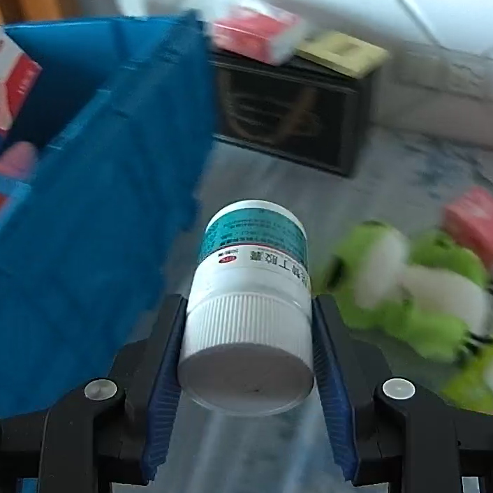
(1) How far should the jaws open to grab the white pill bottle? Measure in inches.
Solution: The white pill bottle is approximately 1.2 inches in width.
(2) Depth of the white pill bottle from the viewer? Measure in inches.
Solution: The camera's distance to the white pill bottle comes out to 4.0 inches.
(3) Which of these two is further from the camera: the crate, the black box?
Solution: Of the crate and the black box, the more distant from the viewpoint is the black box.
